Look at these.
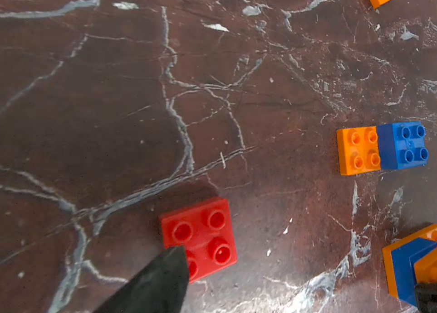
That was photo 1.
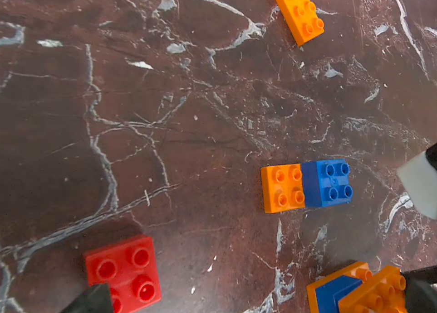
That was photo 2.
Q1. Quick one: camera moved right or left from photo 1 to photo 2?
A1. Right.

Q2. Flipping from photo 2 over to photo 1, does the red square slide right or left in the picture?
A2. Right.

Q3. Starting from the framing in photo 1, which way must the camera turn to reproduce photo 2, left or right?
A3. Right.

